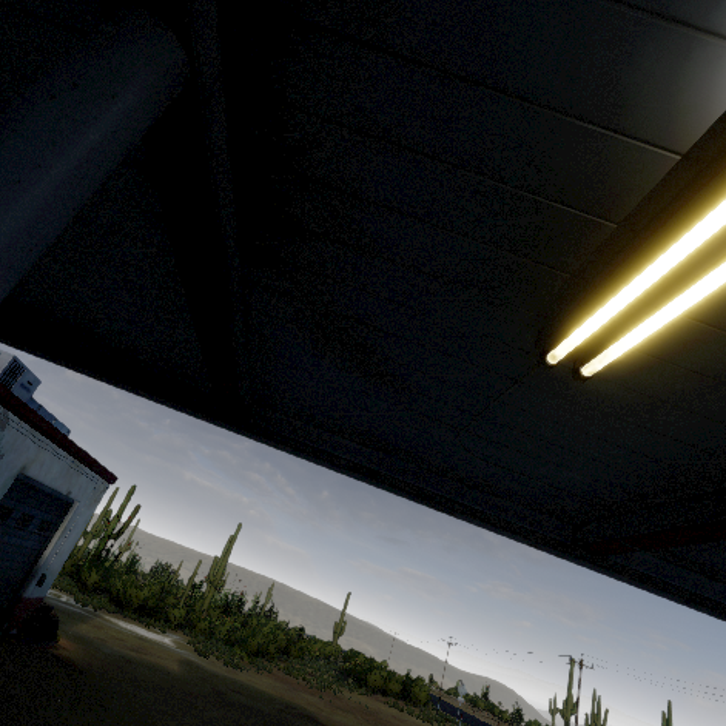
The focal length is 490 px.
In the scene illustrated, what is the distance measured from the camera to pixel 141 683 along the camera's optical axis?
45.0 feet

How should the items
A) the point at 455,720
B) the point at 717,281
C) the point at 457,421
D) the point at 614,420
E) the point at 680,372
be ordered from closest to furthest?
the point at 717,281 → the point at 680,372 → the point at 614,420 → the point at 457,421 → the point at 455,720

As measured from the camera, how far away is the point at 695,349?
2.30 metres

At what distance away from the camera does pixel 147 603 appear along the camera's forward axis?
1215 inches

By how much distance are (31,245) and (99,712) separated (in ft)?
39.9

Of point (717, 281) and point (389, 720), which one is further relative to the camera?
point (389, 720)

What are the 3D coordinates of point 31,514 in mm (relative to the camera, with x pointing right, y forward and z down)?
(-7663, 11435, 3431)

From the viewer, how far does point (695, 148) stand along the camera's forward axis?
4.98ft

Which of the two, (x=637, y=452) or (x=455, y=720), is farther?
(x=455, y=720)

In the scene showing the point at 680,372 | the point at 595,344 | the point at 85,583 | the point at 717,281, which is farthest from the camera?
the point at 85,583

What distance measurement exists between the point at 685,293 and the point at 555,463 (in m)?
2.36

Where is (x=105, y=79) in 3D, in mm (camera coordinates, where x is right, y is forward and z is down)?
(-716, 1306, -794)

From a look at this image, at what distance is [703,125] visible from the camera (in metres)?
1.45

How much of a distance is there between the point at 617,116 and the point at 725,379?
1.57m

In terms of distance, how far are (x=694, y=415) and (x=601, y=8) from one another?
2.26m

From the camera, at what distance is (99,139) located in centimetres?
129

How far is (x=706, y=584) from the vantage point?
504 cm

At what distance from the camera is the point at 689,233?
157 centimetres

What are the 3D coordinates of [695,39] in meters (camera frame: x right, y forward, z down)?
(0.88, 1.27, -0.86)

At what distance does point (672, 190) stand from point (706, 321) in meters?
0.75

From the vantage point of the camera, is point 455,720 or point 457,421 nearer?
point 457,421

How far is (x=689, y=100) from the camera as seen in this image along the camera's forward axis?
1.41 meters

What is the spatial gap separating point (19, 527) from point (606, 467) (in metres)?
12.4
